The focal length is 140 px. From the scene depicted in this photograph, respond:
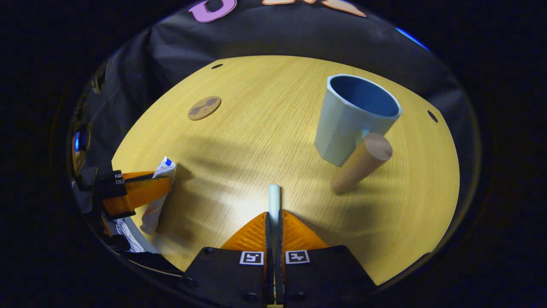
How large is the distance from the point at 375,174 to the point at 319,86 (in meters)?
0.236

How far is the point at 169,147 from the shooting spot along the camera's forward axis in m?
0.215

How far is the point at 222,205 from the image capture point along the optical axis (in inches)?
6.04

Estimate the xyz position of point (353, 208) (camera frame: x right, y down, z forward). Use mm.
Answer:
(93, 68, 132)

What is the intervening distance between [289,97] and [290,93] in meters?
0.016

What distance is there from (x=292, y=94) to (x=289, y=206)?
227 millimetres

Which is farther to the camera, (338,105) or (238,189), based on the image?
(238,189)

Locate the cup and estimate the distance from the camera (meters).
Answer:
[353,117], 0.085 meters

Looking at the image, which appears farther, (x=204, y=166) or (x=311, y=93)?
(x=311, y=93)

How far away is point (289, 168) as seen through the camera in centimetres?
16.9

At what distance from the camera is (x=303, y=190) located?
0.153 m

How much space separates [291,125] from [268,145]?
5.3 centimetres

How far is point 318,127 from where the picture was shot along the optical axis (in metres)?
0.143

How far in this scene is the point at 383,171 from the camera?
0.480ft

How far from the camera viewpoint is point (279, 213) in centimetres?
13.4

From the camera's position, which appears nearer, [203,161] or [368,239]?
[368,239]

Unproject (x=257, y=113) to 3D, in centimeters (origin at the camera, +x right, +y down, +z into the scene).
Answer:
(-2.9, -8.7, 22.5)

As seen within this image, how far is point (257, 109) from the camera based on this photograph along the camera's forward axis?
23.2 cm
